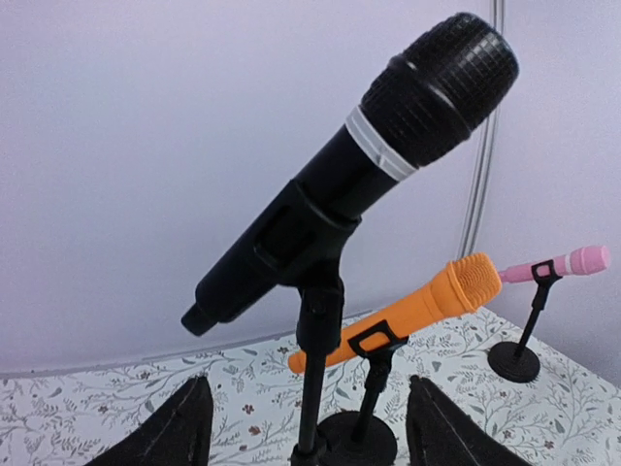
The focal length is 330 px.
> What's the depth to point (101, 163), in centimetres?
37.8 centimetres
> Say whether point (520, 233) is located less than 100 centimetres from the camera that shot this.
Yes
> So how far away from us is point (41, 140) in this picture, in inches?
12.8 inches
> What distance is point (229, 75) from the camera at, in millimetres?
424 millimetres
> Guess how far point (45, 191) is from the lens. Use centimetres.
34.7 centimetres
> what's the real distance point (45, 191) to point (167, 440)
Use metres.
0.441 metres
